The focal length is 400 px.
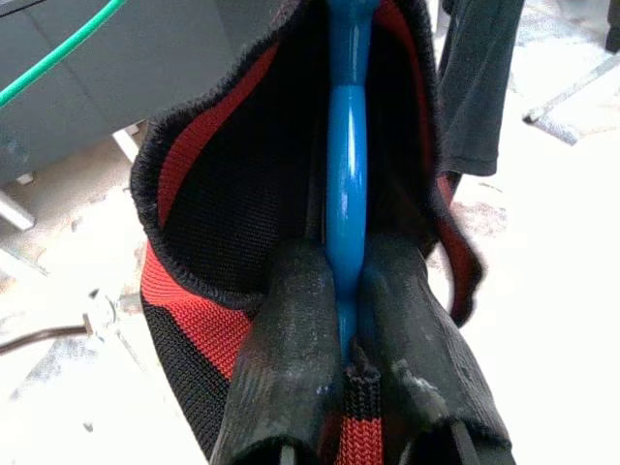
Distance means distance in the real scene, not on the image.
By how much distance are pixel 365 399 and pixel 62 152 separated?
113.4 centimetres

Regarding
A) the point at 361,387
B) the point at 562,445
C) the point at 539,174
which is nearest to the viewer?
the point at 361,387

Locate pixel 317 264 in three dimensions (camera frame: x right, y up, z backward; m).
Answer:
(0.001, -0.006, -0.079)

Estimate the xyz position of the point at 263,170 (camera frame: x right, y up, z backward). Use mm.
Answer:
(-13, 16, -103)

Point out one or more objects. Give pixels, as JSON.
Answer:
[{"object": "blue hanger", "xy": [348, 156]}]

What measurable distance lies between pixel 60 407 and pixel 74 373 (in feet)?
0.220

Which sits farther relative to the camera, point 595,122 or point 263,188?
point 595,122

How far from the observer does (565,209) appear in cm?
89.8

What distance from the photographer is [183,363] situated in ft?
0.319

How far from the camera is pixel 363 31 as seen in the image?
0.078m

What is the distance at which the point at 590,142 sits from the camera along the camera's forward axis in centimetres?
100.1

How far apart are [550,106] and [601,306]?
0.611 metres

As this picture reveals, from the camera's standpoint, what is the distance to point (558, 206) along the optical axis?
904 mm

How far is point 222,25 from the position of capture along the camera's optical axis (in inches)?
36.39

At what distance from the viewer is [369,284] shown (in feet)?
0.253

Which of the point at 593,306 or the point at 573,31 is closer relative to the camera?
the point at 593,306

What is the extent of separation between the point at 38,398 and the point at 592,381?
3.488 ft

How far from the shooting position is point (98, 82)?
0.889 m
